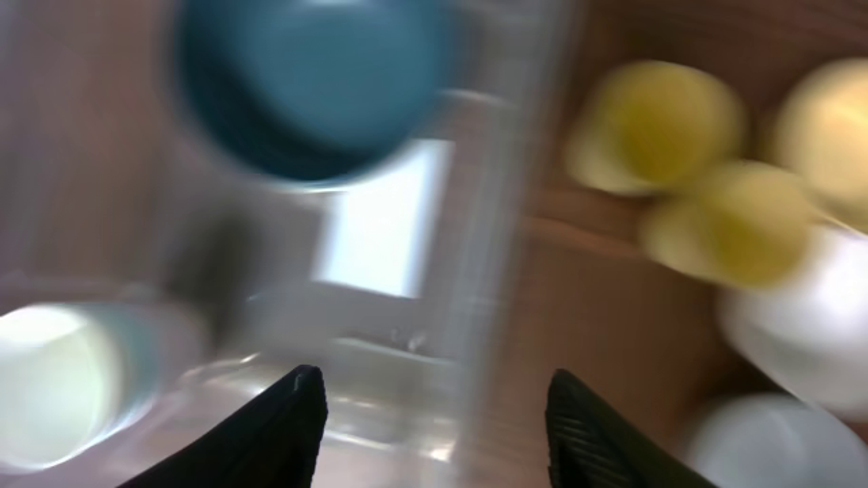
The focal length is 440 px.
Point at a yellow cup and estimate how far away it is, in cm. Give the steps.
Location: (658, 128)
Edge pixels: (643, 193), (672, 63)
Size in pixels = sqrt((672 - 643)^2 + (193 - 63)^2) = 133 px
Physical size ≈ 7.9 cm
Distance from the camera = focal length * physical size / size in pixels = 440 * 7.9 / 133 = 26.1 cm
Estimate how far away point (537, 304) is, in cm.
34.3
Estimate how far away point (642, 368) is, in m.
0.340
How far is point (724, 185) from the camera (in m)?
0.267
